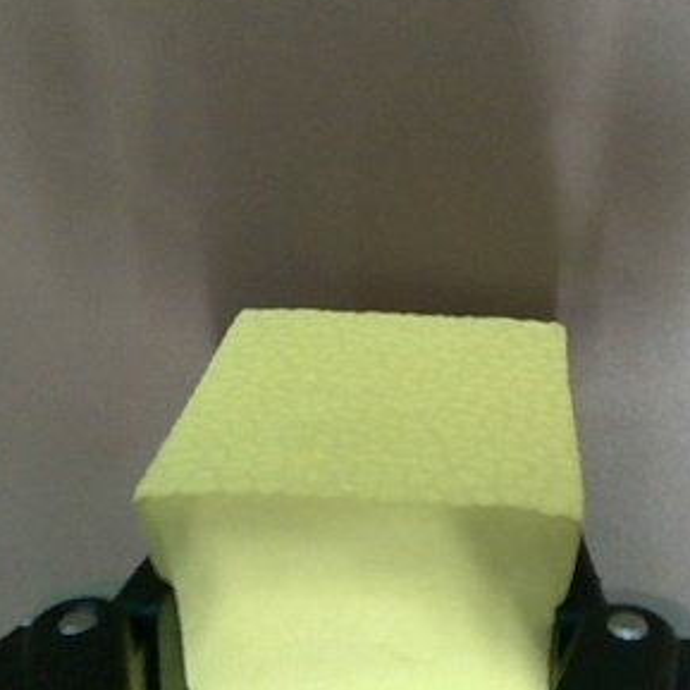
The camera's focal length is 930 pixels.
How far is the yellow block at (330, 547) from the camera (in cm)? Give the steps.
Real size ≈ 5.5 cm
Edges: (153, 547), (576, 547)
Size in the image = 576 − 153 = 423 px
Distance = focal length × real size / size in the image = 930 × 5.5 / 423 = 12.1 cm
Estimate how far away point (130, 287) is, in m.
0.194
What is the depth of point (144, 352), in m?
0.198
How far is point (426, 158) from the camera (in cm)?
17.1
